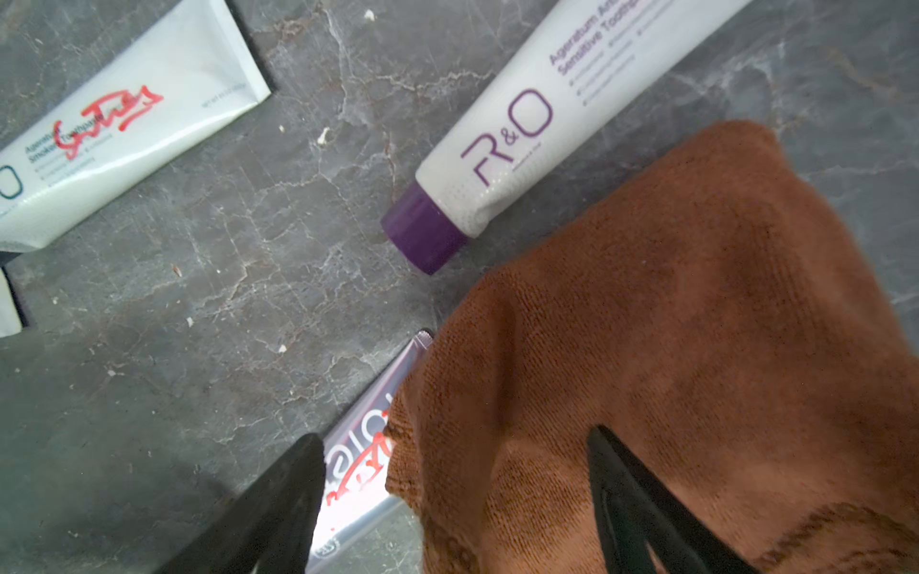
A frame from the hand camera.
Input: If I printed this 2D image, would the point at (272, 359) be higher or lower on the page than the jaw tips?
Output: Higher
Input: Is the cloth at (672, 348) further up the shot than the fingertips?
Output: Yes
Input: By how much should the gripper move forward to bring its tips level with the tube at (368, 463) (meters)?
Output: 0.041 meters
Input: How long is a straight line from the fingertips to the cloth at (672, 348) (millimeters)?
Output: 82 millimeters
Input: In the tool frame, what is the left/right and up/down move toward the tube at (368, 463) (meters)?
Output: Left 0.042 meters and down 0.058 meters
